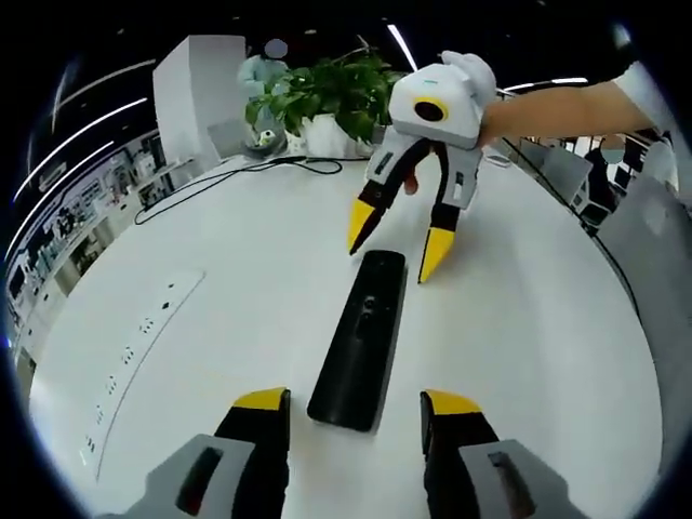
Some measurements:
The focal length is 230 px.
In camera coordinates, point (506, 285) has a depth of 7.3 in.
Checking point (443, 400) against point (288, 112), the one with less depth is point (443, 400).
Depth comparison of point (427, 173) and point (239, 251): the farther is point (427, 173).
The range from the camera to point (451, 145) is 6.4 in.
The straight-line distance between point (239, 251) and point (506, 285) is 11.5 in.
